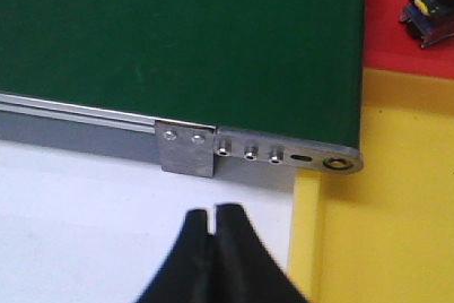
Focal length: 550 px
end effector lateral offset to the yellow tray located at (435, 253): Right: 131 mm
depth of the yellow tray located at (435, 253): 336 mm
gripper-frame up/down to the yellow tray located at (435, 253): Down: 134 mm
